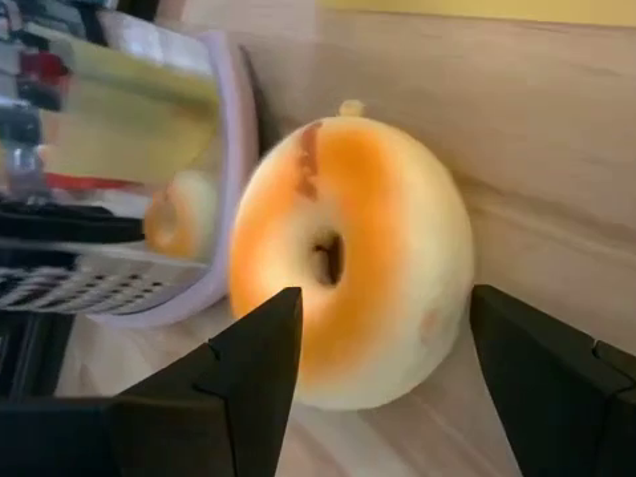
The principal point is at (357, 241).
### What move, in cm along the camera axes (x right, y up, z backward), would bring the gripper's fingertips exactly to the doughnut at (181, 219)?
[-7.4, 2.4, -4.6]

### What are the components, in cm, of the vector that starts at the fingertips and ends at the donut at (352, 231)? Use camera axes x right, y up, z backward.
[-1.2, 1.9, 0.2]

